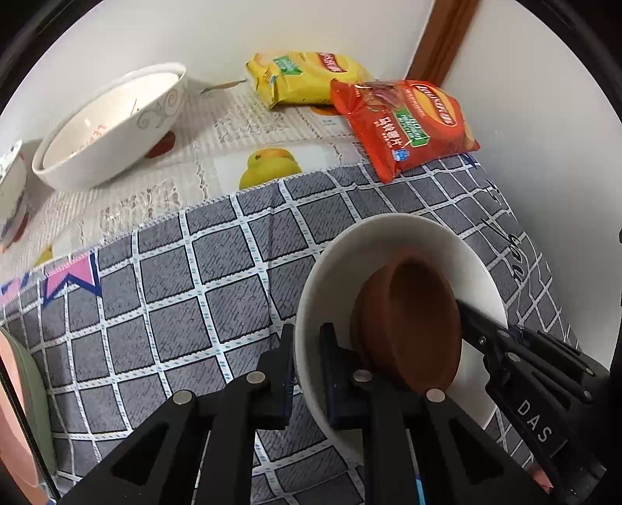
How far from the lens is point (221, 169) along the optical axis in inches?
7.12

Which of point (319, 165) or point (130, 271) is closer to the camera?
point (130, 271)

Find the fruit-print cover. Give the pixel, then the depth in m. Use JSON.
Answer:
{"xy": [233, 155], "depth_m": 0.190}

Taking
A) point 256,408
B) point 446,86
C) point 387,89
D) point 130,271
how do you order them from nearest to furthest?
point 256,408 < point 130,271 < point 387,89 < point 446,86

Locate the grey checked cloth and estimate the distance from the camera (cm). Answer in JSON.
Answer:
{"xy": [175, 295], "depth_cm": 13.9}

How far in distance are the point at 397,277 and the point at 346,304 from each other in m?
0.029

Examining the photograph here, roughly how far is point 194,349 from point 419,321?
0.427ft

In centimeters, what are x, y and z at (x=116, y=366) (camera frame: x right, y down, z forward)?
(-12.7, 6.4, 11.2)

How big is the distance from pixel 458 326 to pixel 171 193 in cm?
22.2

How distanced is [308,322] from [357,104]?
0.205 m

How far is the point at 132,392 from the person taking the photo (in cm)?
10.8

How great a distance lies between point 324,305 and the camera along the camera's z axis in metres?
0.107

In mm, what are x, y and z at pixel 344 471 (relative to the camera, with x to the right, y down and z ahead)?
(22, 122, 106)

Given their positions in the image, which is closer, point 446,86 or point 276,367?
point 276,367

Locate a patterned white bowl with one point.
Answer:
[113,124]

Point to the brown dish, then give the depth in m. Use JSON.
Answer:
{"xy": [420, 322], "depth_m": 0.115}

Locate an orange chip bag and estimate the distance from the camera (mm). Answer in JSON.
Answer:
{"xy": [408, 124], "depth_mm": 179}

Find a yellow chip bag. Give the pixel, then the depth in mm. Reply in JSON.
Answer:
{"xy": [303, 77], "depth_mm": 203}

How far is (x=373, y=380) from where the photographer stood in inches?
2.89

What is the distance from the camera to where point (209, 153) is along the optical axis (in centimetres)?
19.1

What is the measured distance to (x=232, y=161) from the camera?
0.186 metres

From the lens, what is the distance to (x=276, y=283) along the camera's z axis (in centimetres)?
15.2

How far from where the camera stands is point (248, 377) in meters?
0.076
